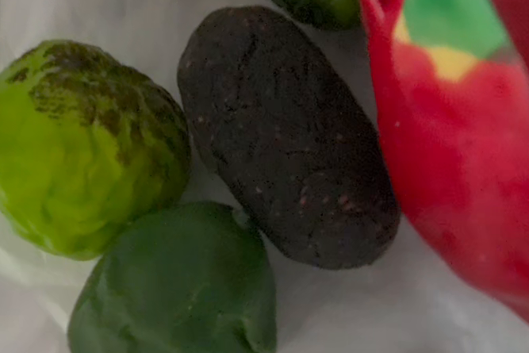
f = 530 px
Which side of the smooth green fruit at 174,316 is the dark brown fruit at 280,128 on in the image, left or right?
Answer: Right.
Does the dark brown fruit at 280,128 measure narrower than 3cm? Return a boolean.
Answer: False
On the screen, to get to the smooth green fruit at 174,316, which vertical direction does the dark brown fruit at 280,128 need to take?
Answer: Down.
